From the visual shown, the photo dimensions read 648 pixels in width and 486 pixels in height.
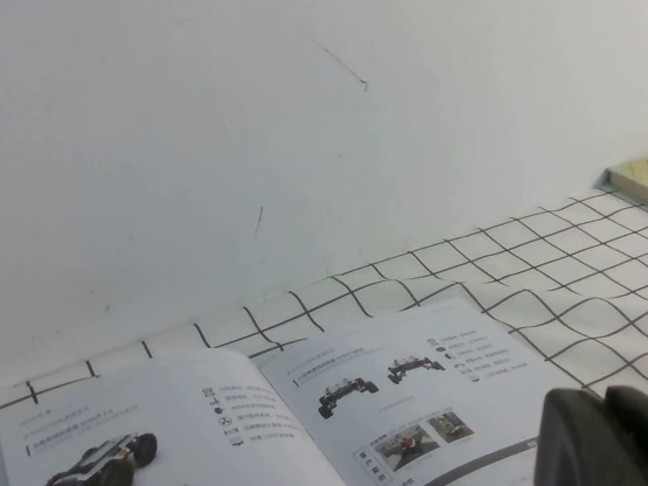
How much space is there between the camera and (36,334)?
0.578 meters

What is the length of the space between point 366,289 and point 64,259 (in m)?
0.291

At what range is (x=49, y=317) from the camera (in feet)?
1.893

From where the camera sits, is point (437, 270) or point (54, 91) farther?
point (437, 270)

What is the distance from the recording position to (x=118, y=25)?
50.1 cm

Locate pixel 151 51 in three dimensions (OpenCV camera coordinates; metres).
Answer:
(-0.127, -0.140, 0.522)

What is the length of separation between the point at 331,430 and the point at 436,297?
0.213 metres

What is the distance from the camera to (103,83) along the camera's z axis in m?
0.512

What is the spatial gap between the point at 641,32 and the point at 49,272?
0.669m

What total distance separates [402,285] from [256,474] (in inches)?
12.17

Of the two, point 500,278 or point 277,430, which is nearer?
point 277,430

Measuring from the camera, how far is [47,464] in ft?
1.527

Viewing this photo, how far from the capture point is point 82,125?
0.517 m

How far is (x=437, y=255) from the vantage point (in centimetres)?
76.7

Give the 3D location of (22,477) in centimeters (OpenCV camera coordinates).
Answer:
(-19.7, 15.4, 46.0)

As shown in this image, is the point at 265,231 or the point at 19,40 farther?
the point at 265,231

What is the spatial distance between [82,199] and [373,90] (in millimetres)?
274

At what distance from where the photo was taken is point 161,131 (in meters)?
0.553

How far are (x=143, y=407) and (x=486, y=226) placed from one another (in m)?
0.467

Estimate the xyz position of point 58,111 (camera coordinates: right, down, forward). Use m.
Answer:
(-0.187, -0.093, 0.503)

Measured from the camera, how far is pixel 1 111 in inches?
18.93
